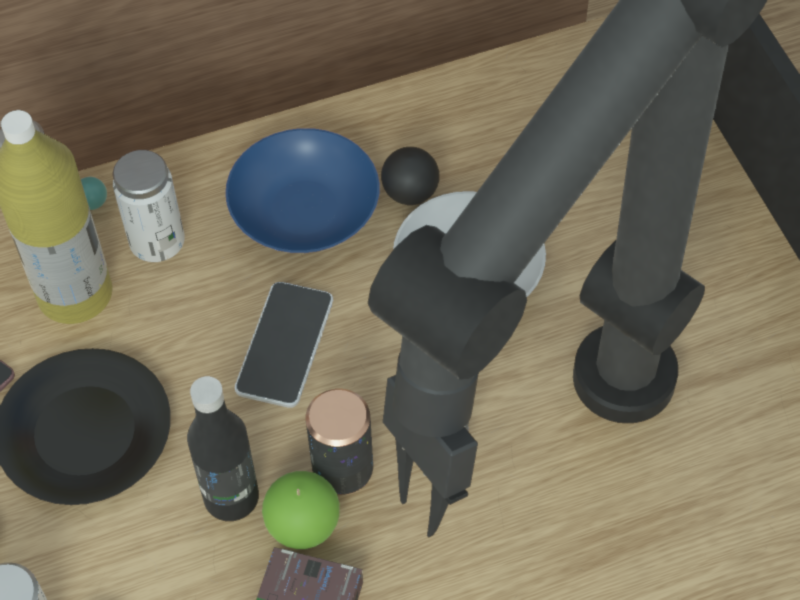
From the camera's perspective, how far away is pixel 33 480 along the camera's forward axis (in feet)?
5.58

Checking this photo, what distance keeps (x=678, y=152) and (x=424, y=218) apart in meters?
0.55

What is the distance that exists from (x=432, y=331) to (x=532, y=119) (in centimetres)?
18.2

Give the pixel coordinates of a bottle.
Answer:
(51, 223)

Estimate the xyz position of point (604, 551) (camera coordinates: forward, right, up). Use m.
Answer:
(1.661, 0.213, -0.263)

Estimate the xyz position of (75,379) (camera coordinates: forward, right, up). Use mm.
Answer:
(1771, -361, -88)

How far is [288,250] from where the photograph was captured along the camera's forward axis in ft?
5.97

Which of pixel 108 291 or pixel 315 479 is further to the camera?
pixel 108 291

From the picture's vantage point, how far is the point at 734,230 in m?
1.88

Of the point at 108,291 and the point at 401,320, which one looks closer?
the point at 401,320

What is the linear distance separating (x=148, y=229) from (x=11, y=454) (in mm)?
293

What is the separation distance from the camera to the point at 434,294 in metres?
1.23

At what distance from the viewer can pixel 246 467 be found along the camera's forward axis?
1.61 meters

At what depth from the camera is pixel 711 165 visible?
192.9cm

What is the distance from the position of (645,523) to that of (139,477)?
1.767 feet

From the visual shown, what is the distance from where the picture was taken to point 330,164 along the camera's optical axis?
6.300ft

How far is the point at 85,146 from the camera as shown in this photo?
2.18 metres

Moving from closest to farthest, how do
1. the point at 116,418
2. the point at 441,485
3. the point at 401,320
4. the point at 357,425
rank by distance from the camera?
the point at 401,320, the point at 441,485, the point at 357,425, the point at 116,418
